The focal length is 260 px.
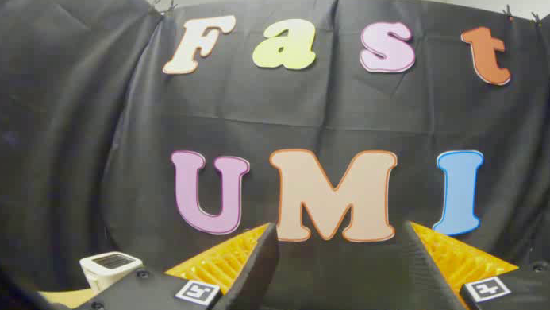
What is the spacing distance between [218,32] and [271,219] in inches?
31.83

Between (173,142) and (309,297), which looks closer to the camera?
(309,297)

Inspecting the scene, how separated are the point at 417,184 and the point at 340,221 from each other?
9.55 inches

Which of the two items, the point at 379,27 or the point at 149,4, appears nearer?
the point at 379,27

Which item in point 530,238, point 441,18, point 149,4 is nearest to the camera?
point 530,238

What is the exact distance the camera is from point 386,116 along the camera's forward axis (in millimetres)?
673

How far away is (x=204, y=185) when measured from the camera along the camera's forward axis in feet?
2.58

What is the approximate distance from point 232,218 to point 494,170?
79.7 centimetres

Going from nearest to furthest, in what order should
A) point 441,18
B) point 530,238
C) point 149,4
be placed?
1. point 530,238
2. point 441,18
3. point 149,4

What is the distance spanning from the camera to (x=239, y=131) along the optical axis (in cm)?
78.1

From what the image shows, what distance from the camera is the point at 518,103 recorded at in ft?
1.84

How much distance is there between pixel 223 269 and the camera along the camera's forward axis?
0.345 feet

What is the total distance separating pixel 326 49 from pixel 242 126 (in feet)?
1.29

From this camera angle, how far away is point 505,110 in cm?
57.2

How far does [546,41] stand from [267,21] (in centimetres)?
119.7

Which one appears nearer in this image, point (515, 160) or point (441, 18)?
point (515, 160)

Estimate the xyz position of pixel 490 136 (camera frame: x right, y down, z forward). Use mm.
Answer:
(633, -44, 582)

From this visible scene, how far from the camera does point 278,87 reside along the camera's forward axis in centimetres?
78.0

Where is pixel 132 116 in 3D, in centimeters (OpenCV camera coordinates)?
(-58.1, -14.6, 92.0)

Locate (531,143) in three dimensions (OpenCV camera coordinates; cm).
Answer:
(80.1, -0.8, 52.9)

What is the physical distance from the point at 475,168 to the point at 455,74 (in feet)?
1.17

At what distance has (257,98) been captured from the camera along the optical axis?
2.596ft

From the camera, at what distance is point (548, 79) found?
521 mm
